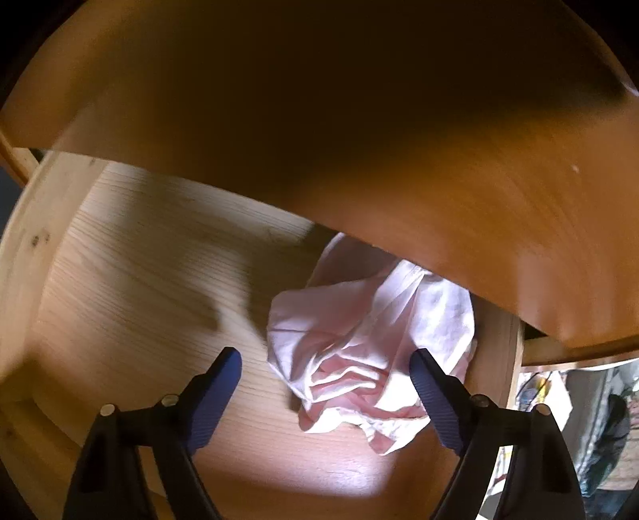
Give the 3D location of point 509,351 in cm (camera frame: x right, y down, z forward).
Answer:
(12.4, 4.6, 12.3)

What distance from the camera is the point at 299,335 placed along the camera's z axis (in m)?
0.101

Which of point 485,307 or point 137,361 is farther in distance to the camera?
point 485,307

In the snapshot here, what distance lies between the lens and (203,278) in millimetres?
137

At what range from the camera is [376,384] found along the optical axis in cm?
10.4

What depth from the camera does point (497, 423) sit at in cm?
5.3

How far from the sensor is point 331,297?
105 mm

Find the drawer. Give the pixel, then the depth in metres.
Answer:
(132, 256), 0.125 metres

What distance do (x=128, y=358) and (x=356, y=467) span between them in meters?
0.167

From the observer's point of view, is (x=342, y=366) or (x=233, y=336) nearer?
(x=342, y=366)

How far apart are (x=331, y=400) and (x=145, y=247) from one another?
14.6 centimetres

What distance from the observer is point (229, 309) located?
0.137 metres

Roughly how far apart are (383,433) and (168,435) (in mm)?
102

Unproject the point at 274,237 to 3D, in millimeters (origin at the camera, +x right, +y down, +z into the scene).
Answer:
(-32, -28, 153)

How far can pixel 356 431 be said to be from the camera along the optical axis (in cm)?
14.0

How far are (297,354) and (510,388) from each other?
0.135 meters

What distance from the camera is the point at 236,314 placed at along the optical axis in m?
0.138

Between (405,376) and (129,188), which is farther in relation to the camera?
(129,188)
